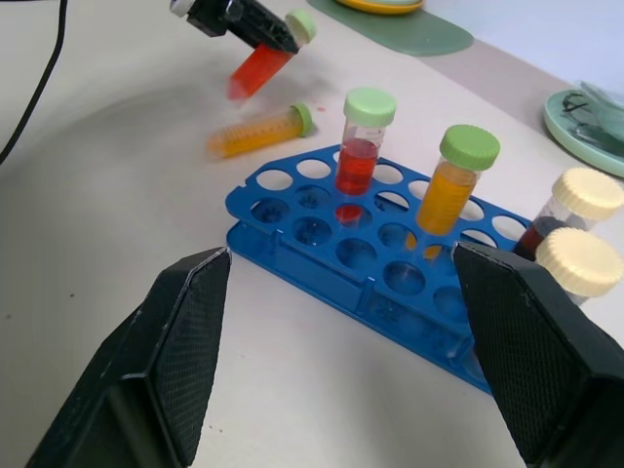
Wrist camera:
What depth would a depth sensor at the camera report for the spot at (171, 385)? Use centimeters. 6.2 centimetres
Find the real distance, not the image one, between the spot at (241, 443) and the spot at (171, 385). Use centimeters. 17.4 centimetres
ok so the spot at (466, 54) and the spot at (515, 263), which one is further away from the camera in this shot The spot at (466, 54)
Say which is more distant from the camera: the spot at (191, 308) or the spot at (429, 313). The spot at (429, 313)
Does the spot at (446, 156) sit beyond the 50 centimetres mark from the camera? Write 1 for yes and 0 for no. 0
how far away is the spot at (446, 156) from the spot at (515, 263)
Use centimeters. 17.2 centimetres
